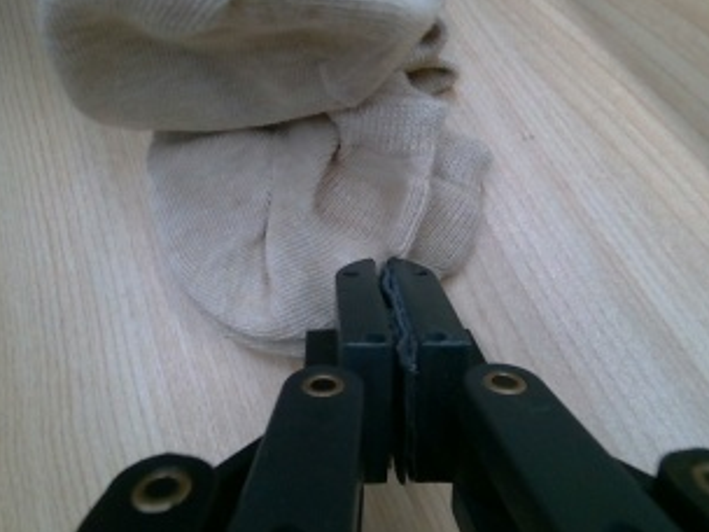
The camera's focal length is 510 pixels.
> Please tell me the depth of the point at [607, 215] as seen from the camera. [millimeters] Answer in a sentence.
The point at [607, 215] is at a depth of 120 mm.
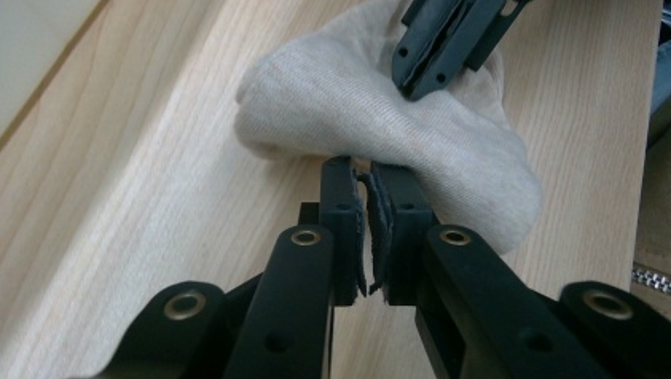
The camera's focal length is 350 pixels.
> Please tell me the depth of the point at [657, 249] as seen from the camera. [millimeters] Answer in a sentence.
The point at [657, 249] is at a depth of 152 mm.
